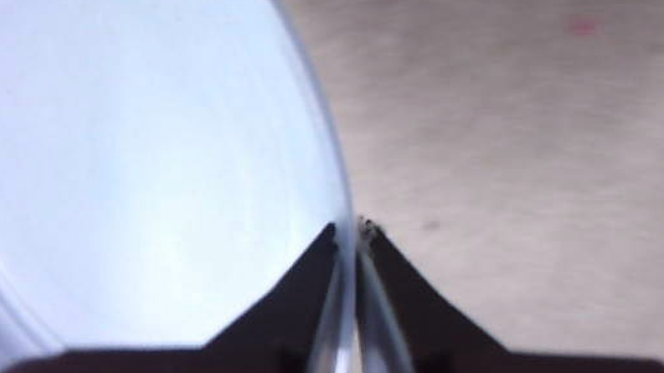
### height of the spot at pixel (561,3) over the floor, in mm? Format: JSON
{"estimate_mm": 0}

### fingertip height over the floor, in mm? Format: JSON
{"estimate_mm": 195}

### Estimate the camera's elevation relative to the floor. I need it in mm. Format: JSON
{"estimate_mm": 317}

